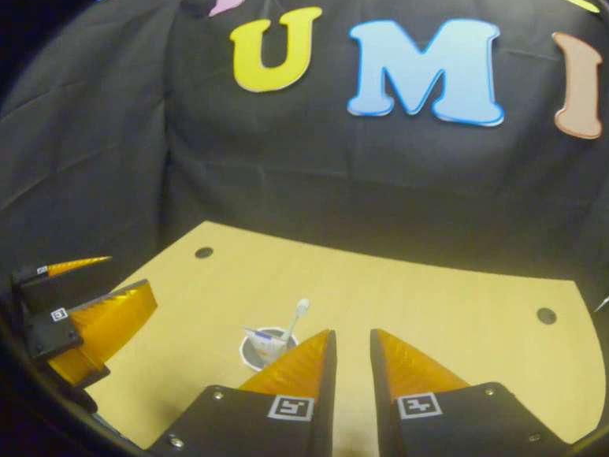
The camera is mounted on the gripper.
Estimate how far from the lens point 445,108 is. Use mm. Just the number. 437
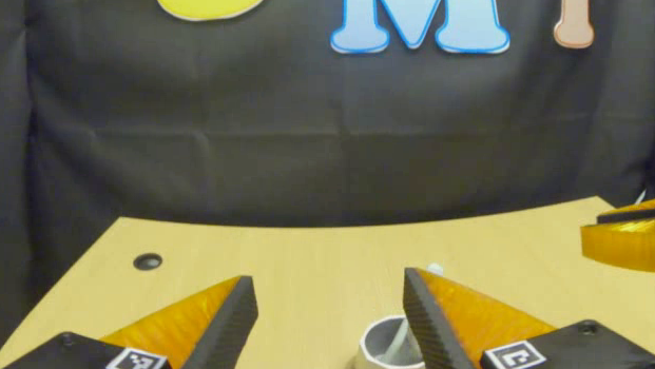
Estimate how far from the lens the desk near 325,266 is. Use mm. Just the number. 580
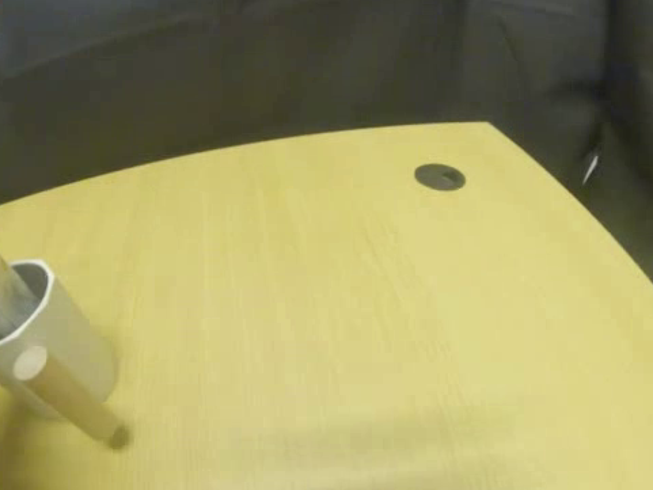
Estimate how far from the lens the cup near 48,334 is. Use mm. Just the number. 213
